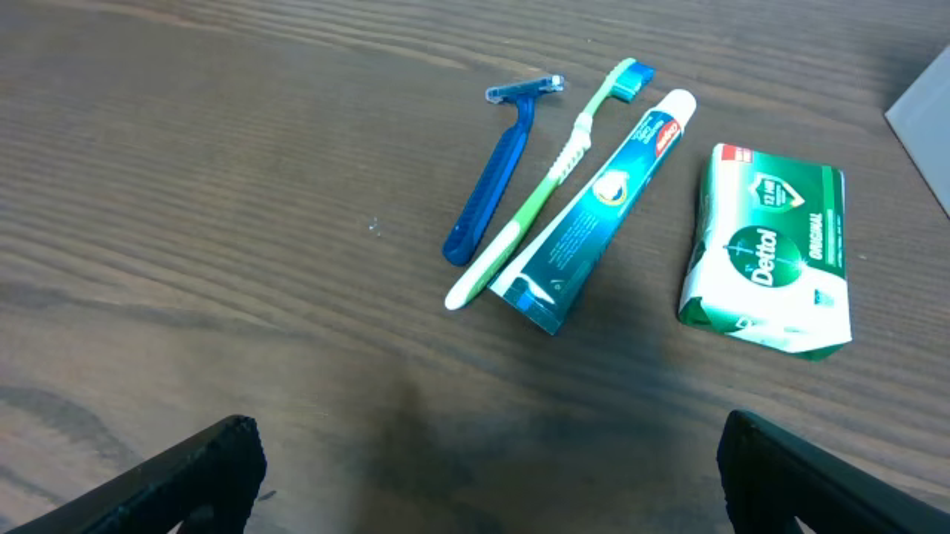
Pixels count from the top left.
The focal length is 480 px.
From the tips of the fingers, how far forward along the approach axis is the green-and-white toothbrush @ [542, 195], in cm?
15.1
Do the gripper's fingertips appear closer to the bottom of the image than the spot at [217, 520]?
no
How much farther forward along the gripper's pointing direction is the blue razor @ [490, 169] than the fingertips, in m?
0.165
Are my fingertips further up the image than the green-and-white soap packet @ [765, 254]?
no
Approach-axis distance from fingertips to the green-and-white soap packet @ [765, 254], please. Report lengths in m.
0.100
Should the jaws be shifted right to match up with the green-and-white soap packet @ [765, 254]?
yes
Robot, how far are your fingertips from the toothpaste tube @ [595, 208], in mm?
142
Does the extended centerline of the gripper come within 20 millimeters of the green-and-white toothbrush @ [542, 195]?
no
